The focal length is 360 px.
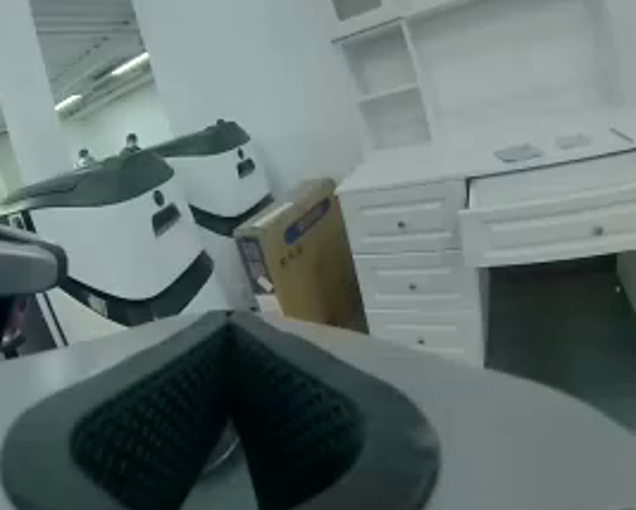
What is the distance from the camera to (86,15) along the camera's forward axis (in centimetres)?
239.4

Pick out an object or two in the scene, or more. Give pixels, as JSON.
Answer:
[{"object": "drawer", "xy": [584, 198]}]

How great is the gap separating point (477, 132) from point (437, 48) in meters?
0.396

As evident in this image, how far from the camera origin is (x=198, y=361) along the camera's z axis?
0.098m

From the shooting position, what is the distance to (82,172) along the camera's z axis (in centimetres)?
90.8

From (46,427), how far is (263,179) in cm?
183.7

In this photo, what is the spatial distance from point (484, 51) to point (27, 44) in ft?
7.384

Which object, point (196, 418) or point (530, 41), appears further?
point (530, 41)

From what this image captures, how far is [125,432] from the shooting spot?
0.068 meters

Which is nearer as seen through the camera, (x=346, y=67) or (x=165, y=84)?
(x=346, y=67)

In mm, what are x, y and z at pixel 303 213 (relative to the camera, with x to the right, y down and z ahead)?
(-57, -171, 1522)

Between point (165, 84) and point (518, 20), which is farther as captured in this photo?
point (165, 84)

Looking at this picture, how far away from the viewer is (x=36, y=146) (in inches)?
55.93

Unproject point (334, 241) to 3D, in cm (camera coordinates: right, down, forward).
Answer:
(7.8, -6.0, 174.4)

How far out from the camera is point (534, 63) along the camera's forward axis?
1.264m

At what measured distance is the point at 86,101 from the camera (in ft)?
14.545

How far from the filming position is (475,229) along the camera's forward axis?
0.861 meters

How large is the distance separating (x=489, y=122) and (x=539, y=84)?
257 millimetres
